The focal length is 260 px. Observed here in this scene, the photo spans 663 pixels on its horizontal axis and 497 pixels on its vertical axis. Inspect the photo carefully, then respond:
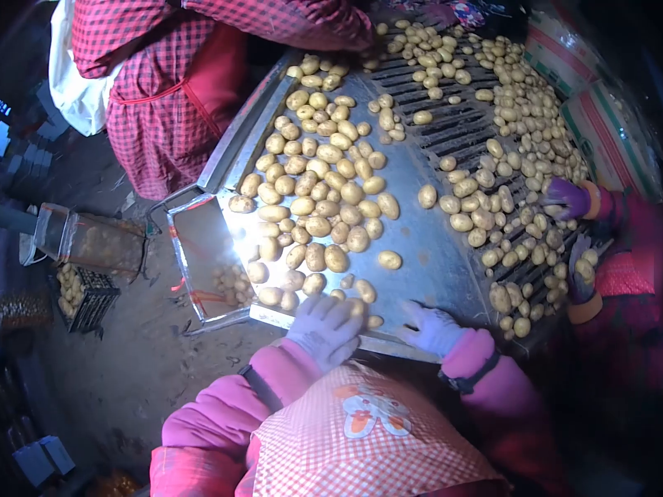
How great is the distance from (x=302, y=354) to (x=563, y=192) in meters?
0.690

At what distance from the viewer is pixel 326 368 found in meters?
0.358

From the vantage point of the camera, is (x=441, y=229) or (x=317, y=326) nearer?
(x=317, y=326)

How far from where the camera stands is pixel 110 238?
0.896 metres

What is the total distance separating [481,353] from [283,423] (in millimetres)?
277

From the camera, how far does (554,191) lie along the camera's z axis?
441 mm

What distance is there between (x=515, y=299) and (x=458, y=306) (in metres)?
0.145

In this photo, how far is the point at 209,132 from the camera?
1.492ft

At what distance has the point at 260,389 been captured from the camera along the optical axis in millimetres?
296

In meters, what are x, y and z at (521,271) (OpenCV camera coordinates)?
(0.455, 0.047, 0.483)

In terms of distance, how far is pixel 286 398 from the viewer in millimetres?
302

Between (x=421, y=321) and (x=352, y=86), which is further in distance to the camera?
(x=352, y=86)

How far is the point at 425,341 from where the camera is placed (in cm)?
36.1

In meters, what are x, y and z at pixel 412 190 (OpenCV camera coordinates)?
(0.162, -0.118, 0.488)

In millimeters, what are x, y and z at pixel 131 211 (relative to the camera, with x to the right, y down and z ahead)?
(-1231, -252, 1209)

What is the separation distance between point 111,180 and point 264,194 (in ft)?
5.365

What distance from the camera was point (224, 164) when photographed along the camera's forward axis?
474mm

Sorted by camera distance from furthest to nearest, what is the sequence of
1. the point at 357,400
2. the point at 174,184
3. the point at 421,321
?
the point at 174,184, the point at 421,321, the point at 357,400

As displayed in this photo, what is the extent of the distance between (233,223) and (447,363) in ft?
1.468

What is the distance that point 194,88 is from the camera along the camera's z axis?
34.5 cm

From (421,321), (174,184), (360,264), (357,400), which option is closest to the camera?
(357,400)

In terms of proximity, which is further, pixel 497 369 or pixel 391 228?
pixel 391 228

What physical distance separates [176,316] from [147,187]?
926 millimetres
